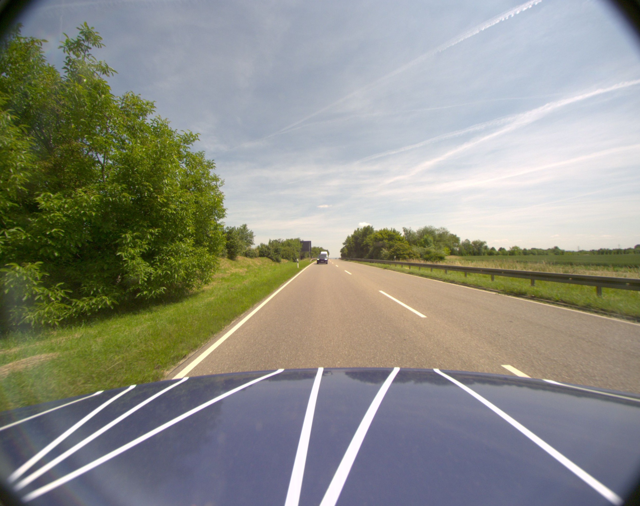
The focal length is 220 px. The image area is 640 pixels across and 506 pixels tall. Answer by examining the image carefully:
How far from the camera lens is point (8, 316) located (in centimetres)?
454

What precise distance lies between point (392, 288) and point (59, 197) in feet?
38.2

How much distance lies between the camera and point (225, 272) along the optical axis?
16.8 m

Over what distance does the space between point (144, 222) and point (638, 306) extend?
44.6ft

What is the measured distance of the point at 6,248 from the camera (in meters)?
4.60

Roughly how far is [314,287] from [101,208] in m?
8.16

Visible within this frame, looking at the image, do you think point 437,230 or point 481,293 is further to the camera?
point 437,230

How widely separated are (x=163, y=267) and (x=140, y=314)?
61.5 inches

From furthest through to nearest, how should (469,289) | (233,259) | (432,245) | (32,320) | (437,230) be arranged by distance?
1. (437,230)
2. (432,245)
3. (233,259)
4. (469,289)
5. (32,320)

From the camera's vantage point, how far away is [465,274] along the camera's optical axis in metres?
12.4

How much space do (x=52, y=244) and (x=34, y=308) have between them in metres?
1.56

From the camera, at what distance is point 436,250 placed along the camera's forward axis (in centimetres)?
5027

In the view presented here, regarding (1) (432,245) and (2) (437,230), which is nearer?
(1) (432,245)

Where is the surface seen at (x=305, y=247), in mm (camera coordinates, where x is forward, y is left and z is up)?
(64736, 4568, 2339)

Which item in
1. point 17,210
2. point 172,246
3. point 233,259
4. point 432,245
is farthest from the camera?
point 432,245

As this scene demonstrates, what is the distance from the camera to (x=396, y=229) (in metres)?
40.6

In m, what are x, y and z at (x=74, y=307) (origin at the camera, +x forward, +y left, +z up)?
(6.23, 6.84, -1.45)

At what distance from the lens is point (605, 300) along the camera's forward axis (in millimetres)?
6774

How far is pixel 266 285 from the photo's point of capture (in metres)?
11.0

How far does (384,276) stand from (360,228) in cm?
4726

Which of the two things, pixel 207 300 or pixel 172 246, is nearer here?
pixel 172 246

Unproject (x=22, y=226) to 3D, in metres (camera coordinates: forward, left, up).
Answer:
(4.82, 6.41, 0.61)

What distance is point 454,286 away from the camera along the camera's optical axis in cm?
1061
